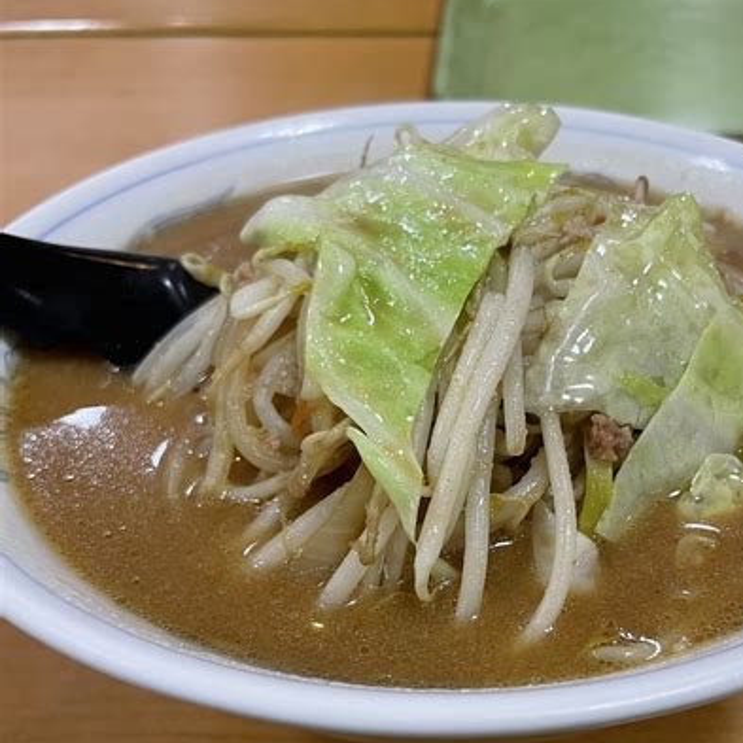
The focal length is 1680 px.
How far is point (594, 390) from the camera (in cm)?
34.7
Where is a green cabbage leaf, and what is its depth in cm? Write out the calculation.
Location: (403, 273)
Opposite edges: (350, 435), (498, 110)
Apparent size = √((498 - 350)² + (435 - 110)²) = 357 px
Actual size ≈ 7.5 cm
Depth = focal length · actual size / apparent size = 1680 · 7.5 / 357 = 35.3 cm
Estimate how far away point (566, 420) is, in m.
0.353
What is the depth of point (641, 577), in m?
0.336
